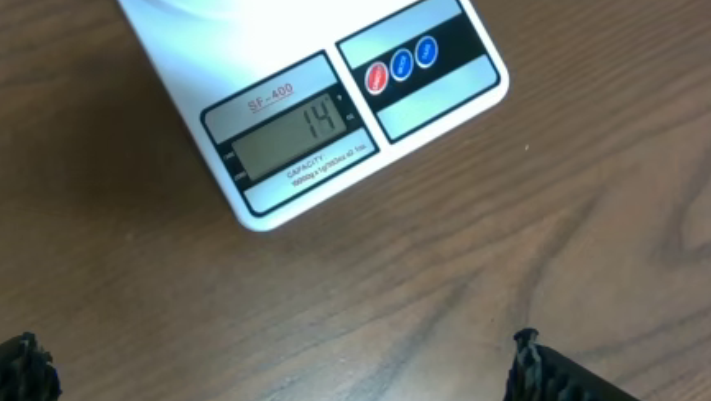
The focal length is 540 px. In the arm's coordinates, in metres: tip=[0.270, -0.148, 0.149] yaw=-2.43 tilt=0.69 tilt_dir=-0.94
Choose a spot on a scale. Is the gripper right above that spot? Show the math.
Scale: pixel (298, 106)
Going straight down, the gripper lands at: (257, 335)
Offset right in the picture ≈ 0.016 m
Offset up in the picture ≈ 0.104 m
Picture right, in the arm's axes = (cos(yaw), sin(yaw)) = (cos(-2.43), sin(-2.43)) = (-0.757, -0.653)
Picture up, in the arm's axes = (-sin(yaw), cos(yaw)) = (0.653, -0.757)
Move = offset right × picture right + offset up × picture up = 0.016 × (-0.757, -0.653) + 0.104 × (0.653, -0.757) = (0.056, -0.089) m
Goal = tip + move = (0.270, -0.148) + (0.056, -0.089) = (0.326, -0.237) m
Length of the move = √(0.056² + (-0.089)²) = 0.105 m
Lined up (within 0.02 m)? 0.105 ≥ 0.02, so no
